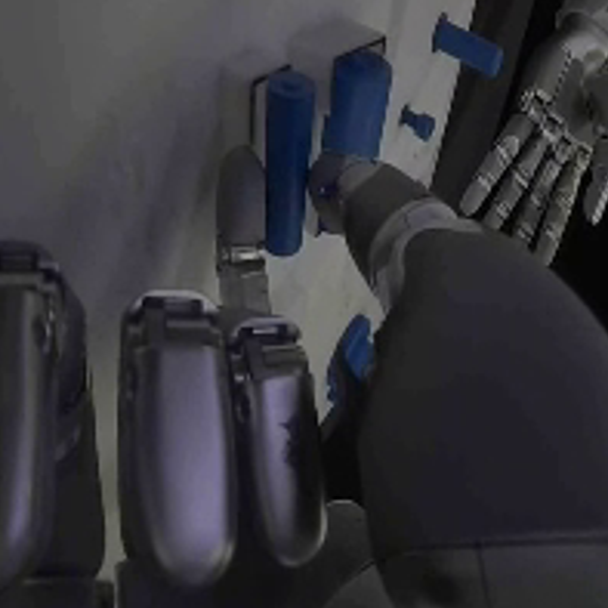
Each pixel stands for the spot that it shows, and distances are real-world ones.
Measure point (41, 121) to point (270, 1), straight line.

8.6 cm.

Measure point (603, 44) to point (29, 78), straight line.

43.0 cm.

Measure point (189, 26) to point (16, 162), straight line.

6.0 cm.

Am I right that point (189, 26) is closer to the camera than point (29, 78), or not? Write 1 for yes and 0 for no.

0

